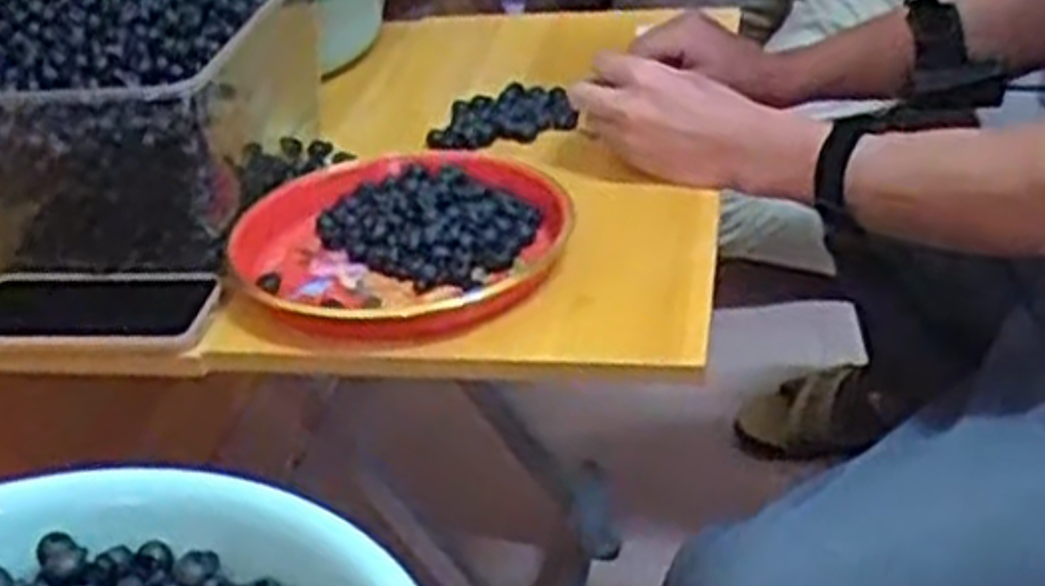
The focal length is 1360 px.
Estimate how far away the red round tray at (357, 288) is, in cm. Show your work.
Opposite edges: (226, 262), (572, 221)
Physical size ≈ 22.8 cm
Apparent size = √((572 - 226)² + (262 - 221)²) = 348 px
Distance from the camera = focal length · physical size / apparent size = 1360 · 22.8 / 348 = 89.1 cm
